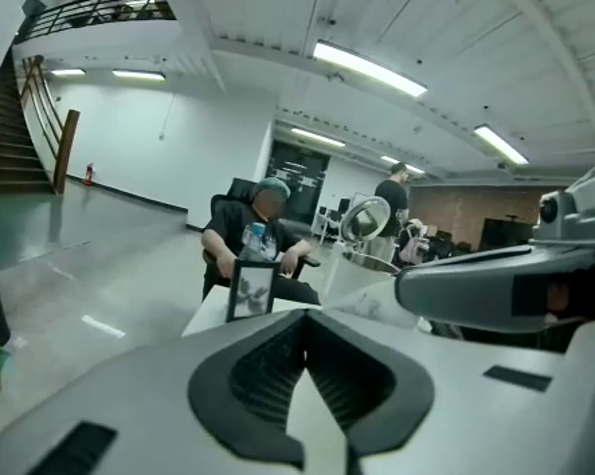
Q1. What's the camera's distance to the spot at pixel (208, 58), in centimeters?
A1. I'd say 199.5 cm.

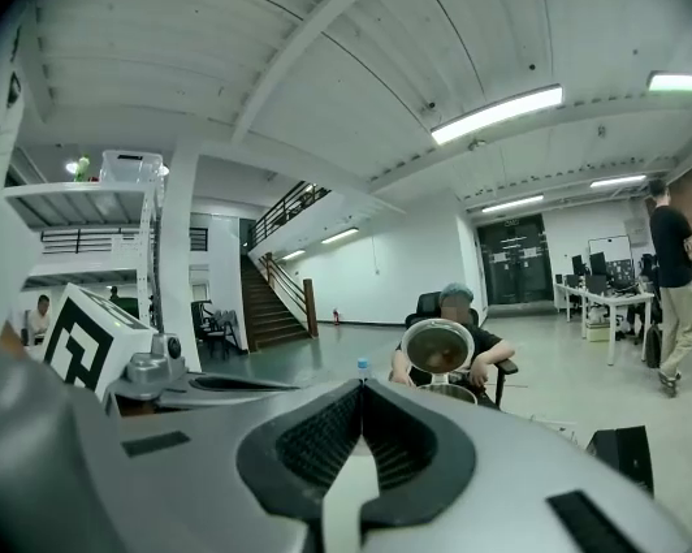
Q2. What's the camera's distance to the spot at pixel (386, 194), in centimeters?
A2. I'd say 328.4 cm.

